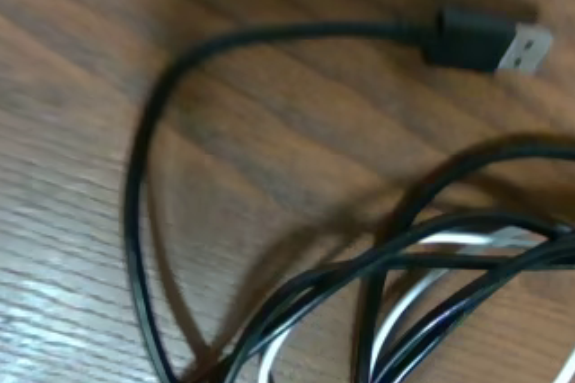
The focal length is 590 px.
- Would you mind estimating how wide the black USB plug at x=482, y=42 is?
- 1.5 cm
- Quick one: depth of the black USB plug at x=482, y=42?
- 16.1 cm
